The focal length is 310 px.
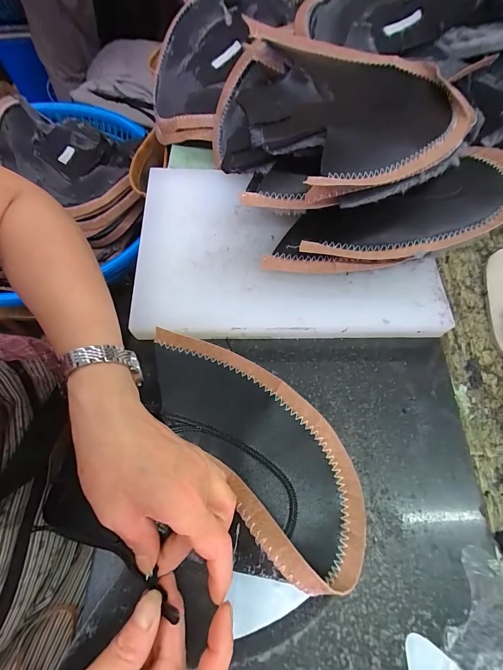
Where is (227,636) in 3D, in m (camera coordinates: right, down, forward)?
(-0.013, 0.168, 0.173)

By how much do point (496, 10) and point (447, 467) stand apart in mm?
520

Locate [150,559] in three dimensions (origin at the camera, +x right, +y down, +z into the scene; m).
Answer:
(-0.064, 0.143, 0.197)

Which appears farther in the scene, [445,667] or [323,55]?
[323,55]

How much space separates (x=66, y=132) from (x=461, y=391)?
0.790m

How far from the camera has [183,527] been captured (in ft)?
0.571

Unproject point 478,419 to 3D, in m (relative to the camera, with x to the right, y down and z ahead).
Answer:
(0.227, 0.084, 0.309)

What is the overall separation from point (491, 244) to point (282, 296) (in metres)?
0.315

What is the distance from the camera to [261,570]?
202 mm

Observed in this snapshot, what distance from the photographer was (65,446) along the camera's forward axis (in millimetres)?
304

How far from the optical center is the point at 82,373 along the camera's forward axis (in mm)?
196

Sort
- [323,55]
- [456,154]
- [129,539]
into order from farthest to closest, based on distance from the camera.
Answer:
[323,55], [456,154], [129,539]

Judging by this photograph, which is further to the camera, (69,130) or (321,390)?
(69,130)

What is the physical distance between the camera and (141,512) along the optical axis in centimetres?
17.8

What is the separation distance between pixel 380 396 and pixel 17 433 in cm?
33.0

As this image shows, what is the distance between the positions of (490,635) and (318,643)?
0.118 metres

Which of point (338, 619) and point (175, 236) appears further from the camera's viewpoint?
point (175, 236)

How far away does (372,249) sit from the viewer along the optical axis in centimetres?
28.7

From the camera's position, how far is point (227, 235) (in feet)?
1.052

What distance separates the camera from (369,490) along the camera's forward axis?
0.254 metres

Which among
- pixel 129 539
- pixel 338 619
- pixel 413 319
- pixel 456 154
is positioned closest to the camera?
pixel 129 539

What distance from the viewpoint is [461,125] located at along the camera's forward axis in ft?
0.998

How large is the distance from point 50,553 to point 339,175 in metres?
0.415
